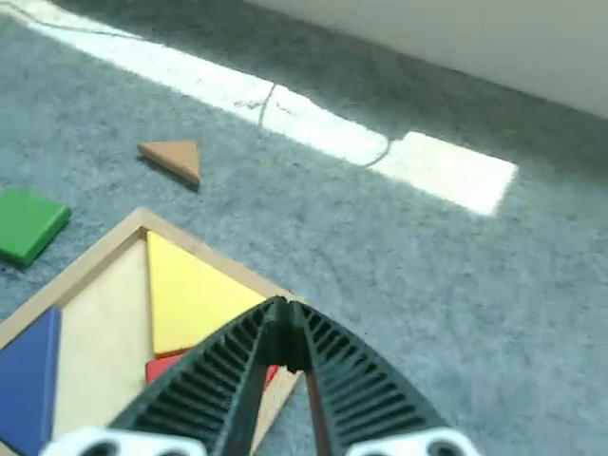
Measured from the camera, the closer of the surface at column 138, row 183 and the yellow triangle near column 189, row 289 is the yellow triangle near column 189, row 289.
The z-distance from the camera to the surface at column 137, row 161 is 0.26 m.
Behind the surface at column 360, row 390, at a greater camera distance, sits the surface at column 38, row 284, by 0.12 m.
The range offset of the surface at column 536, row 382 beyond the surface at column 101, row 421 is 0.04 m.
